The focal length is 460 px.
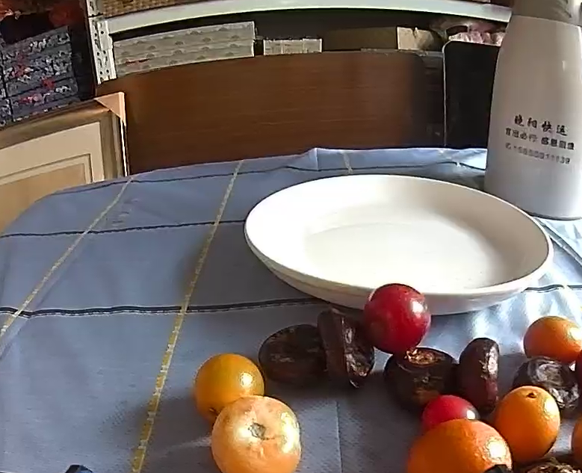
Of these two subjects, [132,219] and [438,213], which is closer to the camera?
[438,213]

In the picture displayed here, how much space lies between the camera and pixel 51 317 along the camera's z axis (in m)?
0.334

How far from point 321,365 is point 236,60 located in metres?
1.088

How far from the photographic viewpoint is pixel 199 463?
7.95 inches

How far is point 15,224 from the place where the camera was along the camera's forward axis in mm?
552

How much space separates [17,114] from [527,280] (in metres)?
1.453

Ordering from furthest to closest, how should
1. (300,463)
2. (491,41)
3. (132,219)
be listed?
(491,41)
(132,219)
(300,463)

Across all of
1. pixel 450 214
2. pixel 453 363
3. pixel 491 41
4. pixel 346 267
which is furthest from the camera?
pixel 491 41

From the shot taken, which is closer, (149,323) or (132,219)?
(149,323)

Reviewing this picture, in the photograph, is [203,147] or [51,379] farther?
[203,147]

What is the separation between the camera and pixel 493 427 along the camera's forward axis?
190 mm

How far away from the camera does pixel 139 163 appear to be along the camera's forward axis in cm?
122.0

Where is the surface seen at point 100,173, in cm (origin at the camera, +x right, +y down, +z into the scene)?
(-50.9, -18.9, 117.1)

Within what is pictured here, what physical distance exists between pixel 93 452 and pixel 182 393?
63mm

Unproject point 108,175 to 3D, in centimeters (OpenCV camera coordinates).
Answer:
(-48.6, -18.3, 117.5)

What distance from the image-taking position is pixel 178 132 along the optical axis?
1208 millimetres

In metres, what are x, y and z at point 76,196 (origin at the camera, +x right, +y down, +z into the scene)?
(-0.314, -0.071, 0.630)

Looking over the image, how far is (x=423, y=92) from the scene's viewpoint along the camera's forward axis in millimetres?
1198

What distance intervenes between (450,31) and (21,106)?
1.305 meters

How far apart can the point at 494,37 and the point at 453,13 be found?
0.507 feet

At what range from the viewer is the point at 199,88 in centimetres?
118.2

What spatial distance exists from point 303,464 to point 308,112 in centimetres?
110.8

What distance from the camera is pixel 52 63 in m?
1.195
